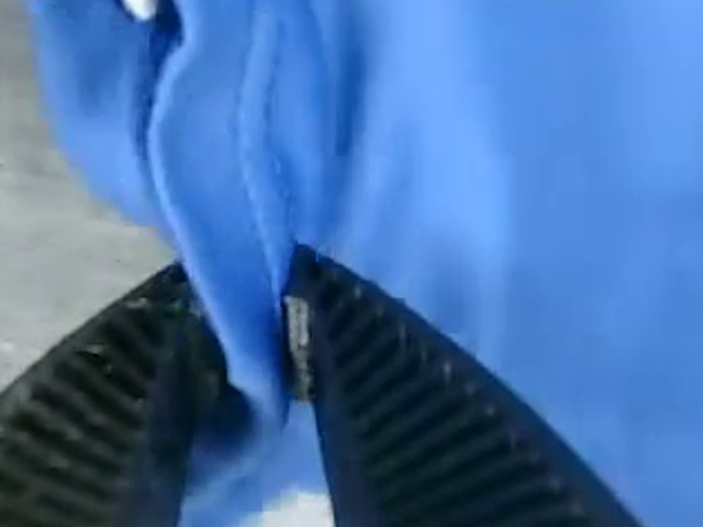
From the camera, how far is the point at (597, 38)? 13.0cm
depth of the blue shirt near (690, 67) 13.1cm
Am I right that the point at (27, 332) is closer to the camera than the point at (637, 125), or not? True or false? false
